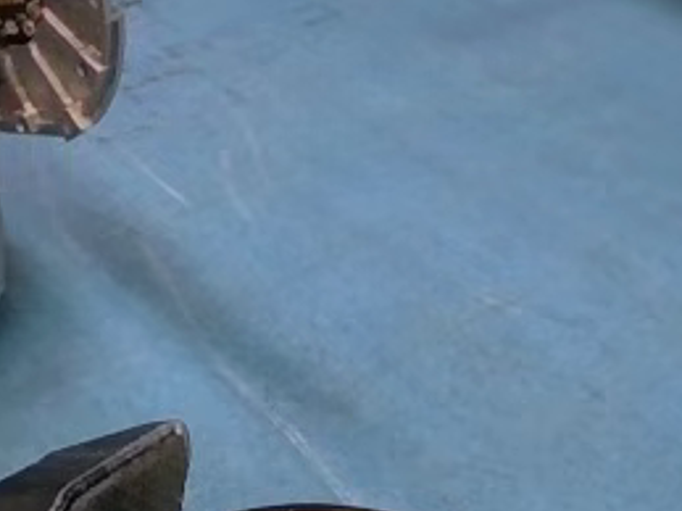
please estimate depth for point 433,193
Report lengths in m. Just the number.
0.272

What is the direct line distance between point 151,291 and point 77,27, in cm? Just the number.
6.3

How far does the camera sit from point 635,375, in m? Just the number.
0.221

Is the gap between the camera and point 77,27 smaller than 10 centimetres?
nope

